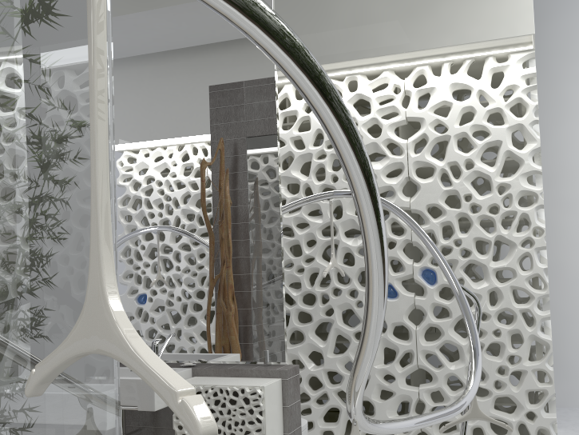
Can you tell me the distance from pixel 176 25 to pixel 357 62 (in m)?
2.19

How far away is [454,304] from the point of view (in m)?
5.57

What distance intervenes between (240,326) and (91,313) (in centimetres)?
293

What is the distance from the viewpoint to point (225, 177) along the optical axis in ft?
12.5

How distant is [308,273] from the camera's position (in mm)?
6006

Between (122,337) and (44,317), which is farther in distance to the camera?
(44,317)

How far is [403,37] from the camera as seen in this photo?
5430 mm

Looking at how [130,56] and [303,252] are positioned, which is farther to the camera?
[303,252]

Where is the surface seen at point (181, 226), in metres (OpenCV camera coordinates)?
(-0.59, 0.05, 3.88)

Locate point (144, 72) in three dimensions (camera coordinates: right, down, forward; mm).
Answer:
(-829, -825, 4021)

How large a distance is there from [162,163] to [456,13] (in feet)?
8.73

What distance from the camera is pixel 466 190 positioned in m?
5.60

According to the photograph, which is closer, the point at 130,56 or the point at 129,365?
the point at 129,365

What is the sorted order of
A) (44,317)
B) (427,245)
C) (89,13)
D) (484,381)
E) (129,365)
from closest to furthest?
(129,365), (89,13), (44,317), (427,245), (484,381)

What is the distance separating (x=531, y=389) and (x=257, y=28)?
4930mm

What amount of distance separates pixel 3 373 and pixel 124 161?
2495 millimetres

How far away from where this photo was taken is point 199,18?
12.9 ft

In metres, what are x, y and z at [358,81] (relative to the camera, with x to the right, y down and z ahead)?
(0.58, -1.13, 5.94)

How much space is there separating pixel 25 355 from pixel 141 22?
9.02 feet

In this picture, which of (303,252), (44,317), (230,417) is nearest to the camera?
(44,317)

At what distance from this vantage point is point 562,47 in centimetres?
759

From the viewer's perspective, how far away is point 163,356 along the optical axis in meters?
3.87

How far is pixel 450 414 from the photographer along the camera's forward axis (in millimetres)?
3425
